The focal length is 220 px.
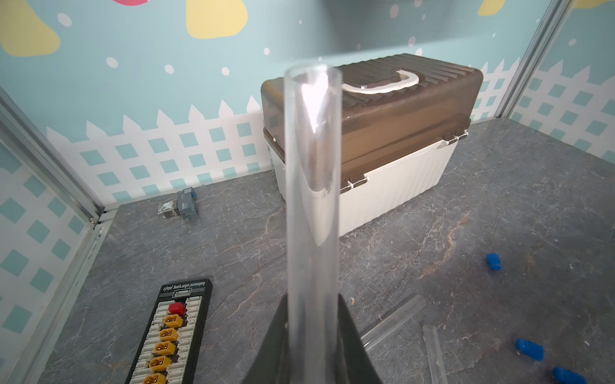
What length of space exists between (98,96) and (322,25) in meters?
0.43

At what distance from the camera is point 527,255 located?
34.6 cm

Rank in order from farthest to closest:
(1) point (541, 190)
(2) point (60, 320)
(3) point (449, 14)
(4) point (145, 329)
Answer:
(3) point (449, 14) → (1) point (541, 190) → (2) point (60, 320) → (4) point (145, 329)

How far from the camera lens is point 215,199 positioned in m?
0.47

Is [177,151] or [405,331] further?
[177,151]

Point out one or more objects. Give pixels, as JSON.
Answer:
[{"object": "clear test tube", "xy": [313, 186]}]

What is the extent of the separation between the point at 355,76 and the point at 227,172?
1.231 feet

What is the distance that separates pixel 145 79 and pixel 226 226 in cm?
29.2

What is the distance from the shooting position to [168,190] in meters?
0.52

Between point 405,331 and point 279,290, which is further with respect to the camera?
point 279,290

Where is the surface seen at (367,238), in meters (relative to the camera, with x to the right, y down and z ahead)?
(0.099, 0.086, 0.378)

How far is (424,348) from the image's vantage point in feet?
0.85

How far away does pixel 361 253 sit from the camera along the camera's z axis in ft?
1.17

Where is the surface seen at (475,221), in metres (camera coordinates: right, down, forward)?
(0.304, 0.061, 0.399)

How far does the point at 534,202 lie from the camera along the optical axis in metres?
0.43

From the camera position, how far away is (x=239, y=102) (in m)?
0.47

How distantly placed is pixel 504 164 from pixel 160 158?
31.75 inches

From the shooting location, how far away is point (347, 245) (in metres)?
0.37
